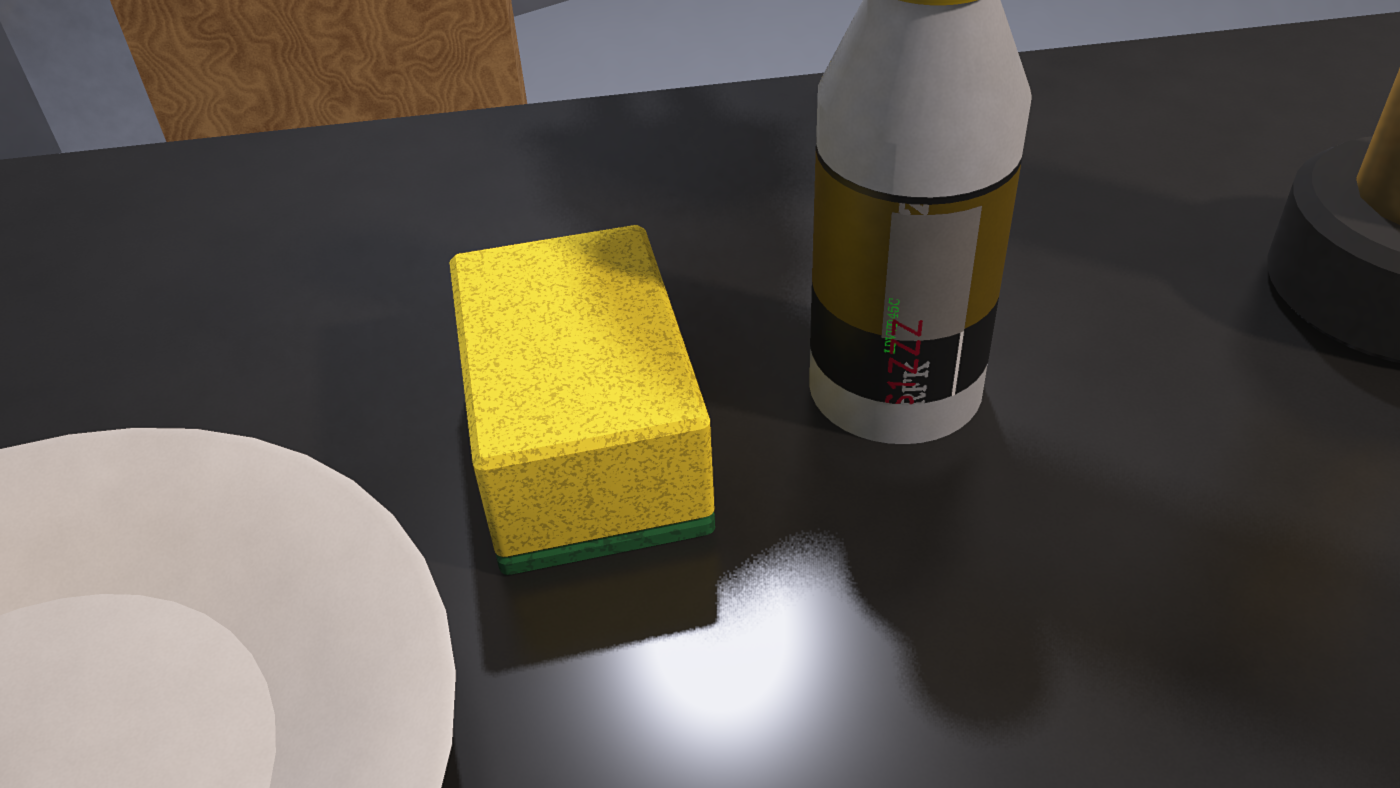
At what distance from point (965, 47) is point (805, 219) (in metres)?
0.152

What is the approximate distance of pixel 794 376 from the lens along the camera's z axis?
1.122 feet

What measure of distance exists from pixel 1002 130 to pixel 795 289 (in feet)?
0.397

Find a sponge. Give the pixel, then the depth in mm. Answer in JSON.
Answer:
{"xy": [580, 400], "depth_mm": 278}

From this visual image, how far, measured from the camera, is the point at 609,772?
0.251m

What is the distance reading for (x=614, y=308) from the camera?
303 mm

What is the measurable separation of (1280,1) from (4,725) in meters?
2.704

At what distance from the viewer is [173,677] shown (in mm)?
269

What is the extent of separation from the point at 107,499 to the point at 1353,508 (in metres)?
0.317

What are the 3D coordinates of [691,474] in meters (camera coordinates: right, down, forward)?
(-0.002, 0.019, 0.281)

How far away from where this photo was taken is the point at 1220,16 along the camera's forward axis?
238.5 cm

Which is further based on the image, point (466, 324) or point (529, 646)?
point (466, 324)

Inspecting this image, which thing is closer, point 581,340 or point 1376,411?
point 581,340

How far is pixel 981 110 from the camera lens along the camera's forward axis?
0.256 m

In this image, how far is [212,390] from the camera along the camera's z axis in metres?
0.348

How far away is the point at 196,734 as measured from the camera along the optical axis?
0.258 m

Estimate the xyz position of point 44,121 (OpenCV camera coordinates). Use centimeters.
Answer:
(-119.4, -49.7, 213.1)

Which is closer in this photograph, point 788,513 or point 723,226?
point 788,513
